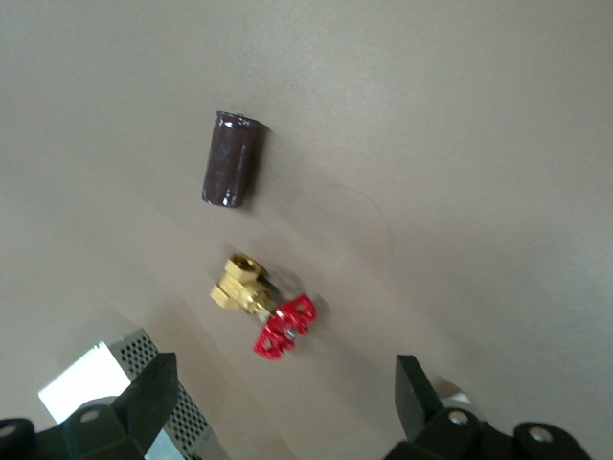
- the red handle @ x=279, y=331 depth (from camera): 235 millimeters
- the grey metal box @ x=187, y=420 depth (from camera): 306 millimeters
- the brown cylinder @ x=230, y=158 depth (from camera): 246 millimeters
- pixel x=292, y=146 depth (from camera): 259 millimeters
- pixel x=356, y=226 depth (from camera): 256 millimeters
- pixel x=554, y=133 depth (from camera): 215 millimeters
